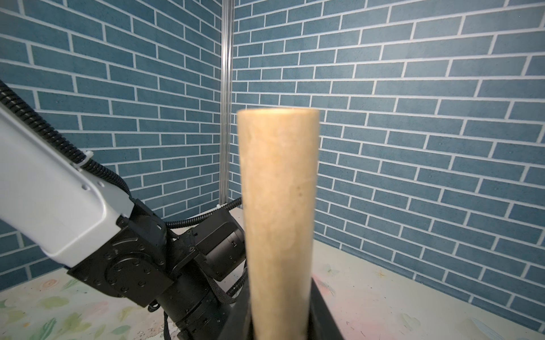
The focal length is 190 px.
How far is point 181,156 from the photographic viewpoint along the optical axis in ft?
2.367

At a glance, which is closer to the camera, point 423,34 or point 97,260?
point 97,260

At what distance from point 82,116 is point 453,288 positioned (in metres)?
1.060

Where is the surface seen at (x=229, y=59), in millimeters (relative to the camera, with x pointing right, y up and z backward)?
(-190, 452, -788)

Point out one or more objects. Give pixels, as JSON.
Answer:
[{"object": "handle", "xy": [278, 220]}]

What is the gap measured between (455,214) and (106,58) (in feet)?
3.218

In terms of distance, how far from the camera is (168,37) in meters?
0.606

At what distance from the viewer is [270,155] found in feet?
0.166

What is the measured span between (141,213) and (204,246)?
0.074 metres

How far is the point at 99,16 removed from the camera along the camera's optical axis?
46.8 cm

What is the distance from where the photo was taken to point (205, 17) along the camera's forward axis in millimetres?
698

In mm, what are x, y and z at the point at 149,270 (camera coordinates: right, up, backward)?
(-124, -86, -187)

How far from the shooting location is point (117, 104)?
530mm

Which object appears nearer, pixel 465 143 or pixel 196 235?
pixel 196 235

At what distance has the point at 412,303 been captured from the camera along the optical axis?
463 millimetres

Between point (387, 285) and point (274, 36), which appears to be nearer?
point (387, 285)

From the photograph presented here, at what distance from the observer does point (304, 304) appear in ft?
0.217

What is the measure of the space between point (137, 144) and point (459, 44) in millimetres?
890
